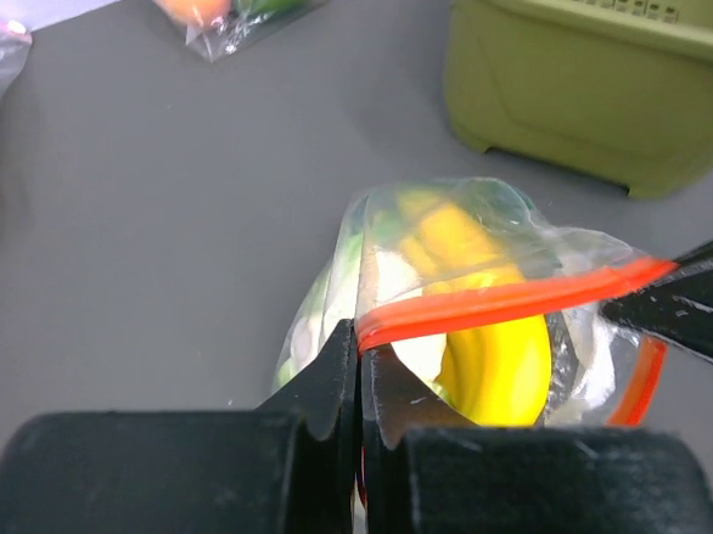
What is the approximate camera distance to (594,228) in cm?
40.0

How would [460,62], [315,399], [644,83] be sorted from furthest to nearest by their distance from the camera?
[460,62], [644,83], [315,399]

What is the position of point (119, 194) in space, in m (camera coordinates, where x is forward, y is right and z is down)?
(0.419, -0.210, -0.065)

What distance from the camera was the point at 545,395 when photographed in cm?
22.9

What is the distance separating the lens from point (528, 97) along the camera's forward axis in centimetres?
34.6

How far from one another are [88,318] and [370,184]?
0.836 feet

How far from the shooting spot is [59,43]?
504 mm

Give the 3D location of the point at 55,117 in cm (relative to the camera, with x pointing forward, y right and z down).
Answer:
(45.8, -29.3, -14.6)

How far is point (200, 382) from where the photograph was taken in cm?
34.7

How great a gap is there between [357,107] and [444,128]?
0.09m

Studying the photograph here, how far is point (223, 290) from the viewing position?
1.243ft

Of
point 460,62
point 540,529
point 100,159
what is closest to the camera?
point 540,529

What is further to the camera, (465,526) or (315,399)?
(315,399)

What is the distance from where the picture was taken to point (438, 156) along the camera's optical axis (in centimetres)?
43.4

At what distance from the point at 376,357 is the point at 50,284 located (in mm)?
371

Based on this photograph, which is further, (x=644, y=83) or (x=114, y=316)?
(x=114, y=316)

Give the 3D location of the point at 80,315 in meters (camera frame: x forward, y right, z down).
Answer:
(0.370, -0.216, 0.038)

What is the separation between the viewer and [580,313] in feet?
0.78

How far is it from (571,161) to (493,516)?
1.351 ft

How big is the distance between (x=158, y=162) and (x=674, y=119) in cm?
41.1

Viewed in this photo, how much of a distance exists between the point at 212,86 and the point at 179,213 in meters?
0.15

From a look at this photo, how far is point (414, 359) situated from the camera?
0.23 metres

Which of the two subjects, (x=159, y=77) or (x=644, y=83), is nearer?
(x=644, y=83)
